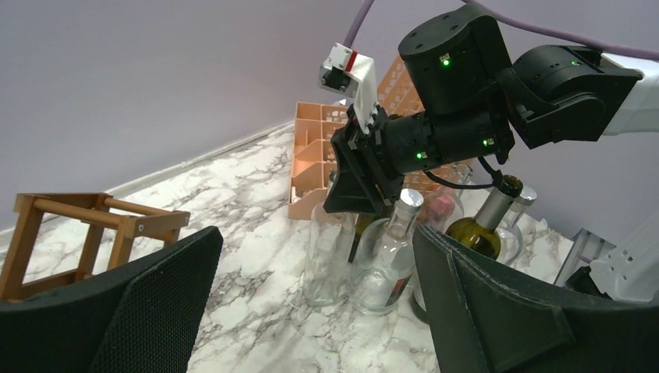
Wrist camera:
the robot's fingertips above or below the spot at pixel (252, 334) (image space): above
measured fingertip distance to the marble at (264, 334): 42cm
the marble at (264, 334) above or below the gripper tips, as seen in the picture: below
